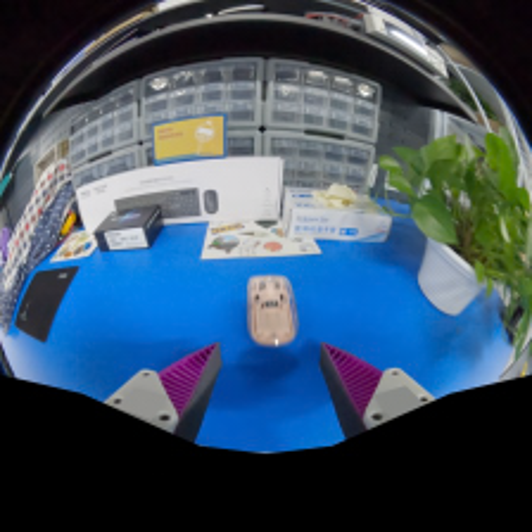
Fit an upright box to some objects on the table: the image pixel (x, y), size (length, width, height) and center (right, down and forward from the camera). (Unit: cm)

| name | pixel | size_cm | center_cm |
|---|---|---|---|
| beige computer mouse | [271, 307] | [9.8, 5.9, 2.1] | [0.8, 5.5, 25.2] |

